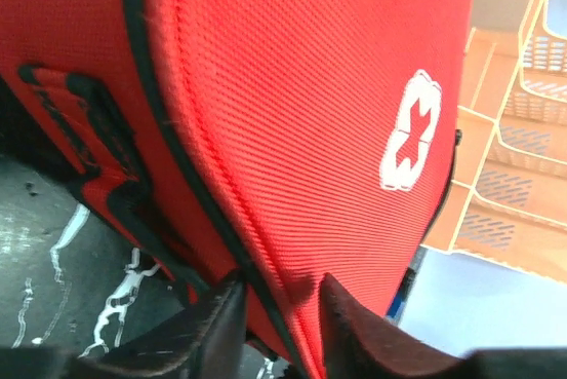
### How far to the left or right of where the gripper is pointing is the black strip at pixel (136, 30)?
Left 27 millimeters

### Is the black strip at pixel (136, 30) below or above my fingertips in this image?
Above

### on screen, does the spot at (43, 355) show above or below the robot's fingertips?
Below

